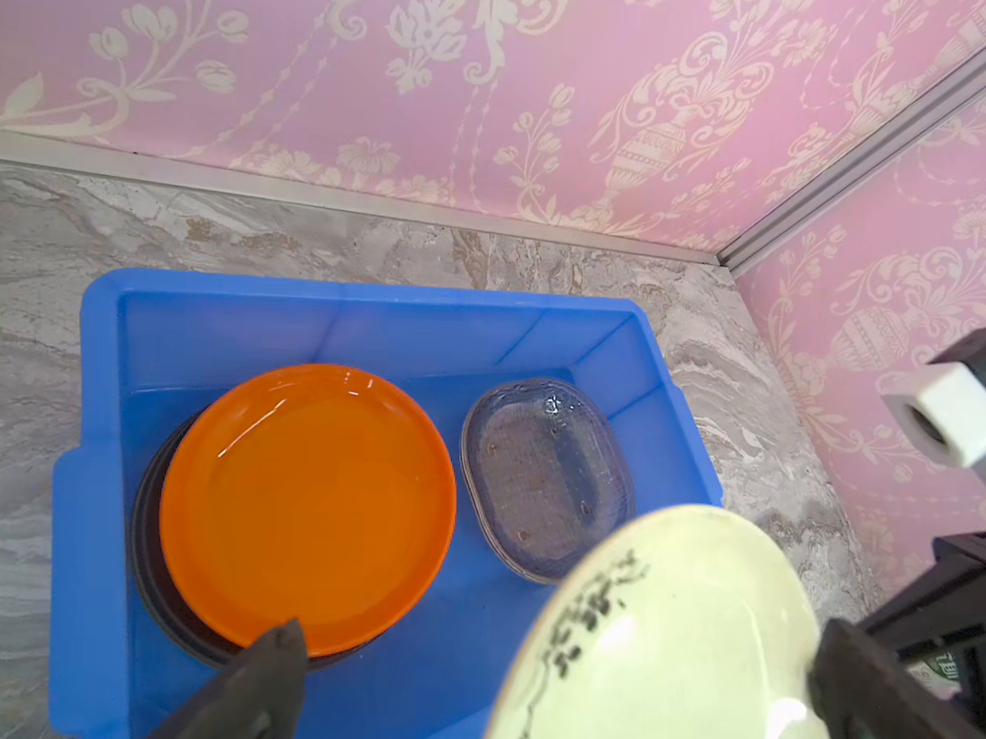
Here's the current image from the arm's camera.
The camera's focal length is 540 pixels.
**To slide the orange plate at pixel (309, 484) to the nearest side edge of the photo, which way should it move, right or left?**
left

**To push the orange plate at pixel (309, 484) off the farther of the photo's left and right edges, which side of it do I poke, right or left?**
left

